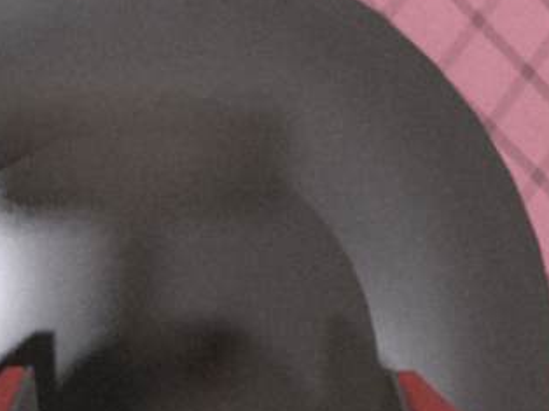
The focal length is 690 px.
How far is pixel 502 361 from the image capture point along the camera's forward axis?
20.7 centimetres

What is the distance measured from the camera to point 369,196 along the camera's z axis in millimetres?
201

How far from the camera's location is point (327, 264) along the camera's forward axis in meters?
0.20

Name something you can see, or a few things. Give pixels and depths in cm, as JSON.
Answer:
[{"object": "plate", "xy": [72, 231], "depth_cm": 17.4}]

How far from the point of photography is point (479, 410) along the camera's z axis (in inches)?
8.10

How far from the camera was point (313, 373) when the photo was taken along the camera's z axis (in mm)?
197

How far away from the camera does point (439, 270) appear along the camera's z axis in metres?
0.20

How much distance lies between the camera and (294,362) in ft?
0.64

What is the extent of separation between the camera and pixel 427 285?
0.672 ft
